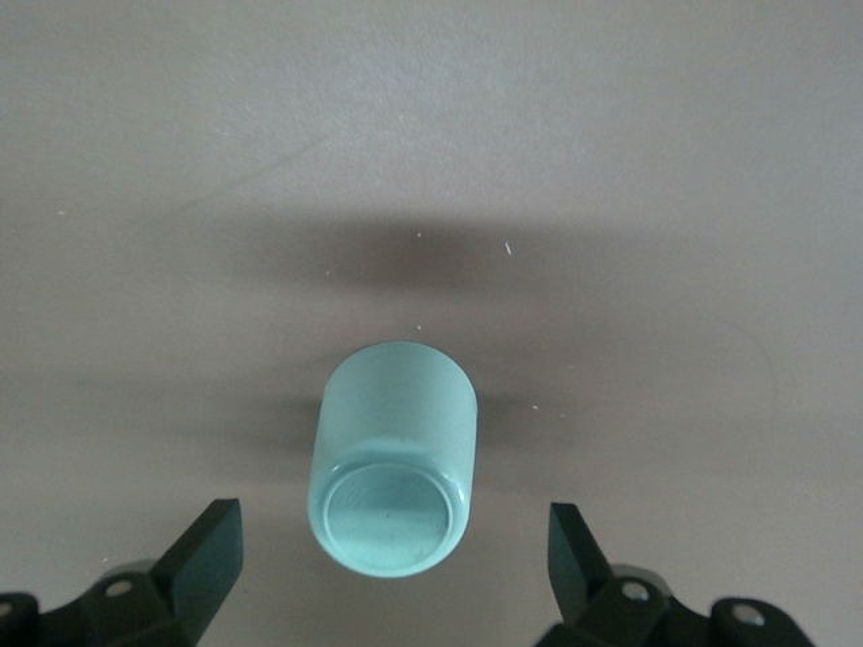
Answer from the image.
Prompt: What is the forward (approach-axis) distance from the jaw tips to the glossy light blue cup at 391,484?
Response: 1.2 centimeters

